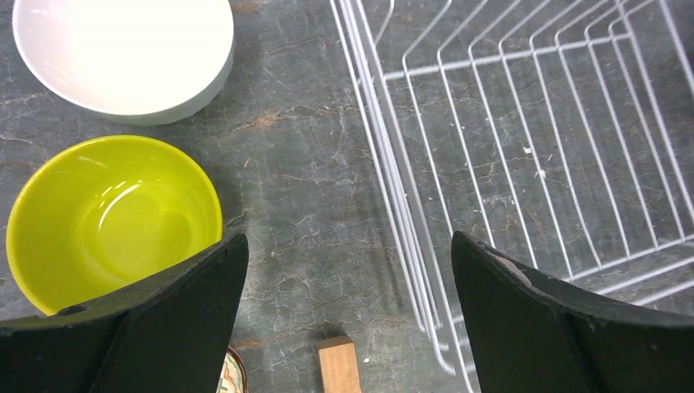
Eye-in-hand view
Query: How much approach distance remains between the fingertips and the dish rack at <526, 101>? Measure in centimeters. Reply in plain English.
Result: Still 19.3 centimeters.
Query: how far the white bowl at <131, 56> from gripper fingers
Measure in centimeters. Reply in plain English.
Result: That's about 19.1 centimeters.
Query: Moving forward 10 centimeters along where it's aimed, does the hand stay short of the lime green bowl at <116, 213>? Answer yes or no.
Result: no
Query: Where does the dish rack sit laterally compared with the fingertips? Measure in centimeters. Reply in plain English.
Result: About 16.4 centimeters right.
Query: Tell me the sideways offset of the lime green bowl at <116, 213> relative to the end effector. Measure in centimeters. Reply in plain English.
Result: My estimate is 15.9 centimeters left.
